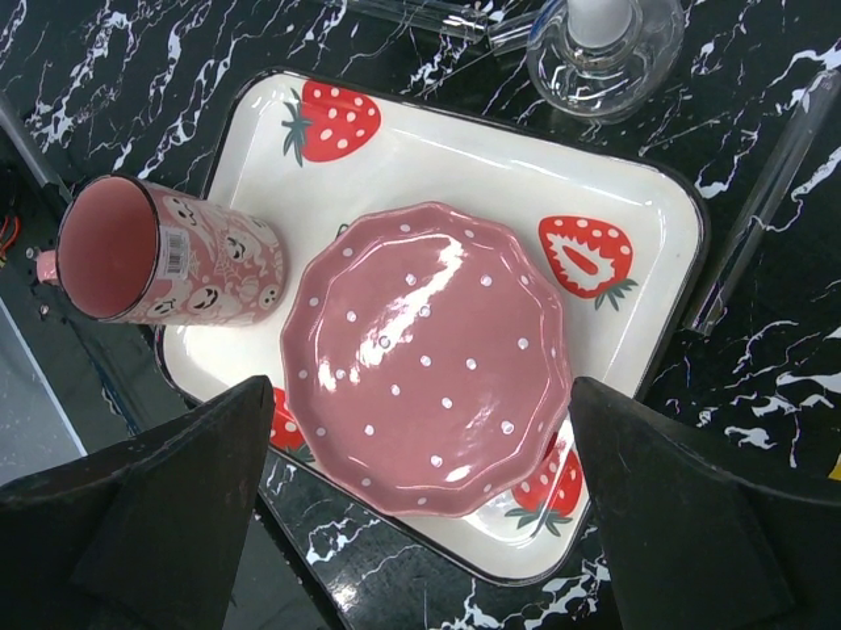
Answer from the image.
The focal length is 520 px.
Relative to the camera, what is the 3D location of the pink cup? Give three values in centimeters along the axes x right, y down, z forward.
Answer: (-15.3, -3.8, 28.2)
